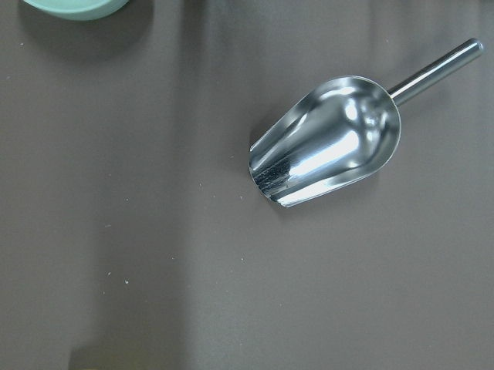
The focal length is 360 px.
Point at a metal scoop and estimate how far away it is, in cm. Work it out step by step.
Pixel: (338, 135)
Endpoints: (262, 192), (450, 51)
Size in pixels = sqrt((450 - 262)^2 + (192 - 51)^2) = 235 px
Real size ≈ 21.9 cm
Distance = focal length * real size / size in pixels = 360 * 21.9 / 235 = 33.5 cm
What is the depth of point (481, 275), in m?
0.371
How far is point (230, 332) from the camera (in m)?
0.359
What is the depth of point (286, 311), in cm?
36.2
